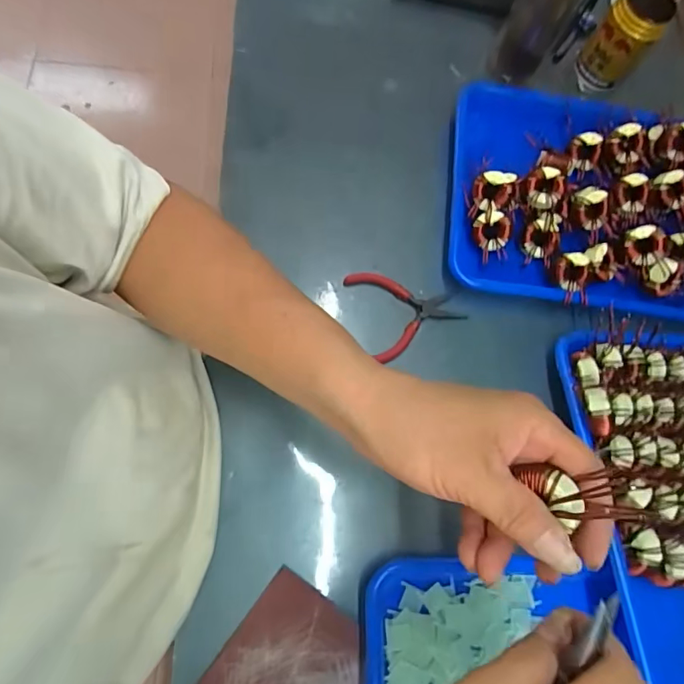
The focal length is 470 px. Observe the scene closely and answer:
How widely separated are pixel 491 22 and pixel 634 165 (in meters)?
0.266

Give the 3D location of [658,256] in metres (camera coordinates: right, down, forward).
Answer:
(0.320, -0.085, 0.483)

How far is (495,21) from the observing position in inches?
24.28

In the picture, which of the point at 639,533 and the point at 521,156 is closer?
the point at 639,533

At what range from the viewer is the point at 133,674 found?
315mm

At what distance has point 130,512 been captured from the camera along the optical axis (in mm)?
331

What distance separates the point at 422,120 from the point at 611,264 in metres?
0.273

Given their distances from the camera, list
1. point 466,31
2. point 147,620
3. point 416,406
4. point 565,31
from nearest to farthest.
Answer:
1. point 416,406
2. point 147,620
3. point 565,31
4. point 466,31

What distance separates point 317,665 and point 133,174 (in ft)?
1.304

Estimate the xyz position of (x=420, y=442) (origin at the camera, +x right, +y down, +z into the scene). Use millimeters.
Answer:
(40, 52, 239)

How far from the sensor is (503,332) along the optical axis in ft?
1.621

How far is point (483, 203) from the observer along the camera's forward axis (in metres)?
0.493

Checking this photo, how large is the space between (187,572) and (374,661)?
0.163m

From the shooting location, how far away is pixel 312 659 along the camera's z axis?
38.3cm

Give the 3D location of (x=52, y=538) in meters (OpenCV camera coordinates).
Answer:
(-0.173, 0.118, 0.281)

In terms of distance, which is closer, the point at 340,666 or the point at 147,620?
the point at 147,620

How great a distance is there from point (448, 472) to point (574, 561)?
7.0 cm

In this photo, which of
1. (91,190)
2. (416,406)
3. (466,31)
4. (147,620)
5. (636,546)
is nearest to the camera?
(416,406)

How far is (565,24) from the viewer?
1.774 ft

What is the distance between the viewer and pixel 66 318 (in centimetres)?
26.9

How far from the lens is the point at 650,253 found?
1.593 ft

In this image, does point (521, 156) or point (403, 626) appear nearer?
point (403, 626)

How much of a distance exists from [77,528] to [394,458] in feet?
0.686
